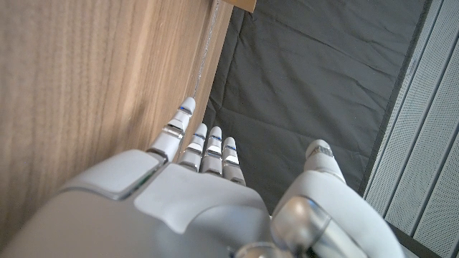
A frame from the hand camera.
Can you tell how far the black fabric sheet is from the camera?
roughly 0.688 m

